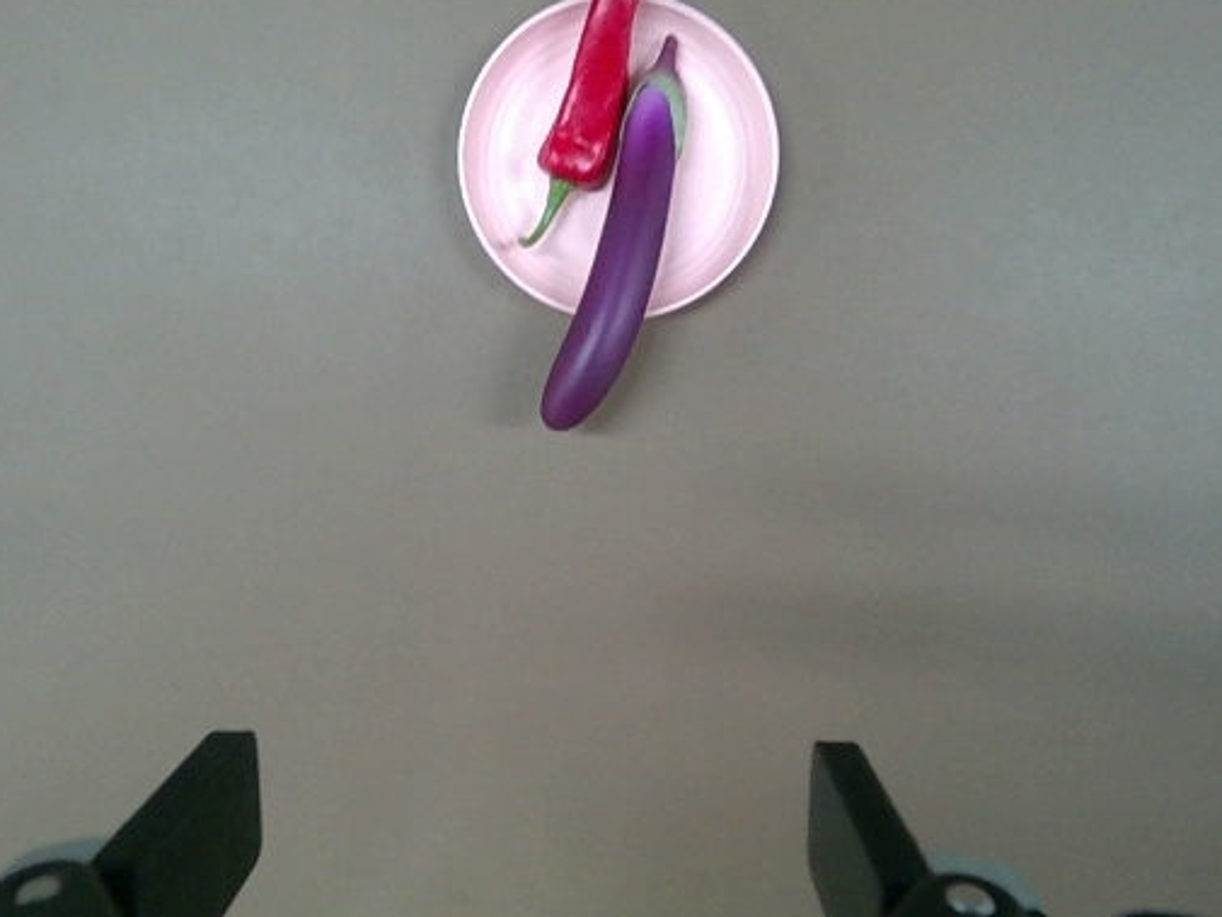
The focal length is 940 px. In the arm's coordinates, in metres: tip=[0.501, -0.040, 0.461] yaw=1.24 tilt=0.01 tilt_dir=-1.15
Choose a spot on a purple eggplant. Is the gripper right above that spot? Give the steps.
Purple eggplant: pixel (613, 308)
Going straight down, the gripper lands at: (587, 467)
Offset right in the image ≈ 0.020 m
Offset up in the image ≈ 0.102 m
Image right, in the arm's axes = (cos(yaw), sin(yaw)) = (cos(1.24), sin(1.24)) = (0.325, 0.946)
Image up, in the arm's axes = (-sin(yaw), cos(yaw)) = (-0.946, 0.325)
Move = offset right × image right + offset up × image up = 0.020 × (0.325, 0.946) + 0.102 × (-0.946, 0.325) = (-0.090, 0.052) m
Target = tip + move = (0.501, -0.040) + (-0.090, 0.052) = (0.411, 0.012) m
Distance to move = √((-0.090)² + 0.052²) = 0.104 m
Lined up (within 0.02 m)? 0.104 ≥ 0.02, so no
